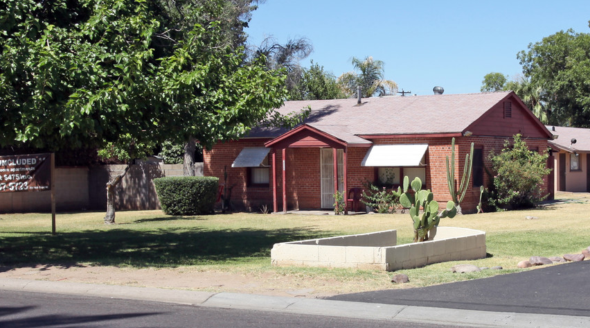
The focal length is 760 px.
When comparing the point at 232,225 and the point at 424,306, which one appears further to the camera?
the point at 232,225

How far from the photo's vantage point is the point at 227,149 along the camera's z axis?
28.4m

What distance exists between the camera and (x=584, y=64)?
51737 millimetres

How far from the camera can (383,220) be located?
22.7m

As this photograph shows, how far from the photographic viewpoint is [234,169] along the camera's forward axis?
28297mm

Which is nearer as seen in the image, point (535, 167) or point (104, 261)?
point (104, 261)

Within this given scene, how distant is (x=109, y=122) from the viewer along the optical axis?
43.3 feet

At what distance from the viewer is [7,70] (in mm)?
11625

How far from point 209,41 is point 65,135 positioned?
468 centimetres

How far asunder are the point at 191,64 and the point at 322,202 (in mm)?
13598

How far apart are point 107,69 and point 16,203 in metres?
16.6

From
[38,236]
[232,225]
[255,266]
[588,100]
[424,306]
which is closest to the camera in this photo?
[424,306]

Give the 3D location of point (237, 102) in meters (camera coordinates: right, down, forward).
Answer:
(-1.11, -1.18, 14.48)

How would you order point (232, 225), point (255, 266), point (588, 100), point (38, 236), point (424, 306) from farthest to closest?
1. point (588, 100)
2. point (232, 225)
3. point (38, 236)
4. point (255, 266)
5. point (424, 306)

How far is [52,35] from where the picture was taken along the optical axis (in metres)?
12.5

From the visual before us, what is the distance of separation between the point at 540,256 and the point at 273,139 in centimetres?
1361

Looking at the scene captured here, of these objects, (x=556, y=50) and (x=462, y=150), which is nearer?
(x=462, y=150)

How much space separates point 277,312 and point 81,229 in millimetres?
12820

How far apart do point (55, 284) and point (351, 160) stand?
15.8m

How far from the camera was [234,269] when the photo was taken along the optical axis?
41.5 feet

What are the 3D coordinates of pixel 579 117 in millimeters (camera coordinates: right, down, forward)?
(20289, -3314, 53923)

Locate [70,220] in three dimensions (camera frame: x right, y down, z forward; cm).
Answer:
(-706, 179, 2397)

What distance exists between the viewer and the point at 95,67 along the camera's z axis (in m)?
12.0
